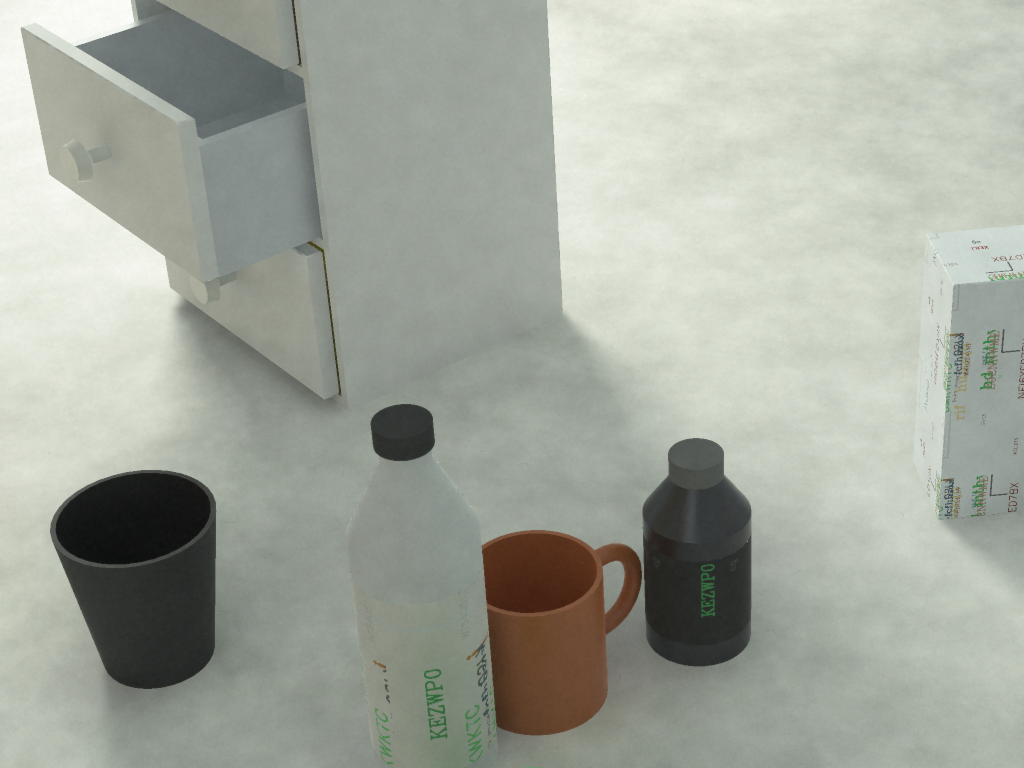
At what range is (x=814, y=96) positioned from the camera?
177.6cm

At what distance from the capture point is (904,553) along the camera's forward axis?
123.9cm

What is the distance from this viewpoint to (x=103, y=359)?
1.48 m

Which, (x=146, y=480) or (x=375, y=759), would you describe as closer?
(x=375, y=759)

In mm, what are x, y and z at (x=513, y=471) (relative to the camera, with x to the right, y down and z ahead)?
(1, 56, 1334)

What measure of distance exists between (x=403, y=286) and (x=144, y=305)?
0.25 meters

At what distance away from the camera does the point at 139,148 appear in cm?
130.0

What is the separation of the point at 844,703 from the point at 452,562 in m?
0.25

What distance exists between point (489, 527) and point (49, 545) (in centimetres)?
27.3

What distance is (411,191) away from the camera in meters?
1.36

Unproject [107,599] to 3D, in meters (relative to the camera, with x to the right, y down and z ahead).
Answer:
(-0.218, 0.116, 1.130)

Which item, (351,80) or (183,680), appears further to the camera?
(351,80)

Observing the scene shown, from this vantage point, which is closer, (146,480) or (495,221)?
(146,480)

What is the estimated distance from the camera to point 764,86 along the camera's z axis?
179.9 centimetres

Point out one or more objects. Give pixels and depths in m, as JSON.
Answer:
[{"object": "bottle", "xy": [697, 559], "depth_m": 1.124}, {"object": "cup", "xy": [149, 599], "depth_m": 1.130}]

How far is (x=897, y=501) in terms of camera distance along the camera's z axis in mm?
1283

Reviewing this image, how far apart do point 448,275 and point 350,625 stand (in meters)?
0.30

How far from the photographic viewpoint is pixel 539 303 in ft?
4.85
